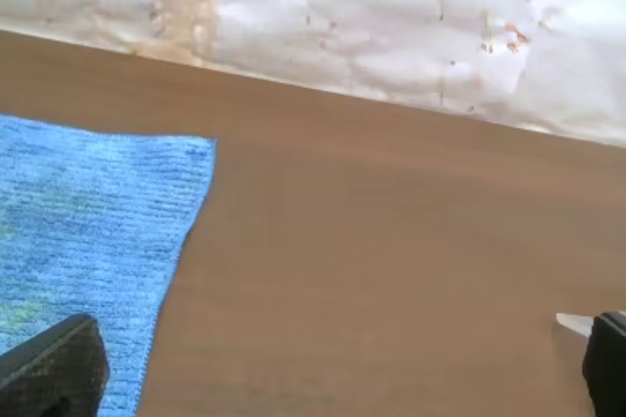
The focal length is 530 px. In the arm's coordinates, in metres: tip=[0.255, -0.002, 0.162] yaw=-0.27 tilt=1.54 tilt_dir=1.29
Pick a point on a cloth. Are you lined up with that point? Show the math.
Cloth: pixel (10, 221)
Spot straight below the gripper: below the picture
Gap right in the picture ≈ -0.185 m
Gap up in the picture ≈ 0.192 m
Picture right, in the arm's axes = (cos(yaw), sin(yaw)) = (cos(-0.27), sin(-0.27)) = (0.964, -0.267)
Picture up, in the arm's axes = (-sin(yaw), cos(yaw)) = (0.267, 0.964)
Move = gap right × picture right + gap up × picture up = -0.185 × (0.964, -0.267) + 0.192 × (0.267, 0.964) = (-0.127, 0.234) m
Goal = tip + move = (0.255, -0.002) + (-0.127, 0.234) = (0.128, 0.232) m
Length of the move = √((-0.127)² + 0.234²) = 0.266 m
Lined up (within 0.02 m)? 0.266 ≥ 0.02, so no
